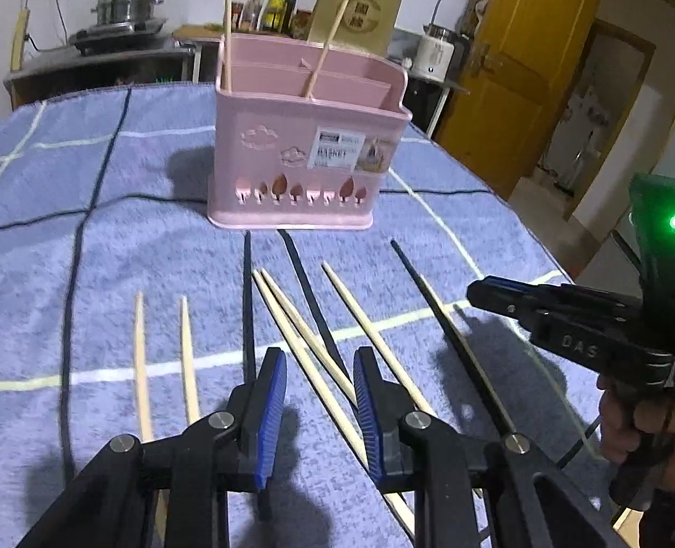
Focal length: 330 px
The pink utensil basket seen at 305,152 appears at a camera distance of 228 millimetres.
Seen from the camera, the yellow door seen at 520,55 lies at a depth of 1204 millimetres.
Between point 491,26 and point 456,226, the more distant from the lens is point 491,26.
